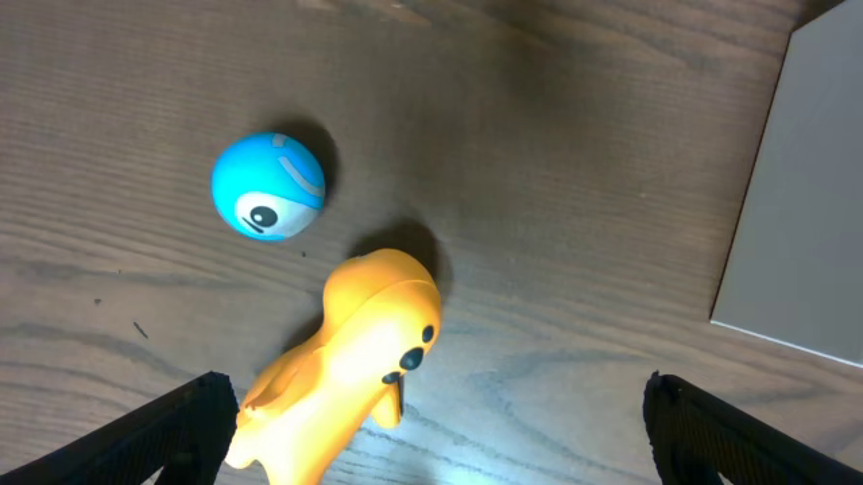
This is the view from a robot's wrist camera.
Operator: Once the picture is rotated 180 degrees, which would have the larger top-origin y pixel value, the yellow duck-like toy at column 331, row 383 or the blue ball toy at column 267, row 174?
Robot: The blue ball toy.
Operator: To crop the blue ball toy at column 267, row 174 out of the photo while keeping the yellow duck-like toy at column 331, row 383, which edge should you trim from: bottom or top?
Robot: Top.
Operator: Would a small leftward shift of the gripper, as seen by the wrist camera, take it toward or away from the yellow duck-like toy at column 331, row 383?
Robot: Toward.
